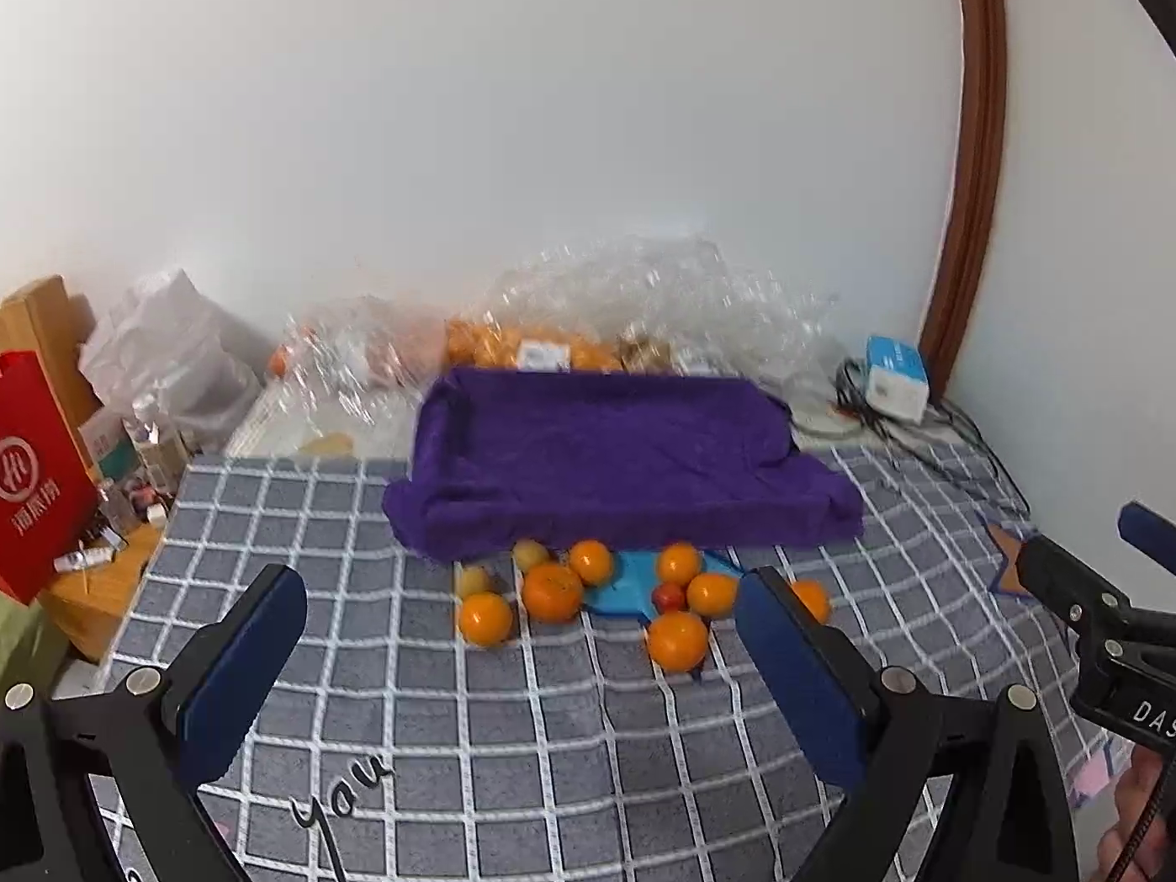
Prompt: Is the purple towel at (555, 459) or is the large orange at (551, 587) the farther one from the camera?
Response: The purple towel

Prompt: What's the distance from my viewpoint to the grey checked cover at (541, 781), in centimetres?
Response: 23 cm

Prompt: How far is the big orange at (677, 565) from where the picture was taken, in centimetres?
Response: 34 cm

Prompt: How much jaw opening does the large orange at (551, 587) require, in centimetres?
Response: 4 cm

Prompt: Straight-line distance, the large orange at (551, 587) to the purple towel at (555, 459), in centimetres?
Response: 16 cm

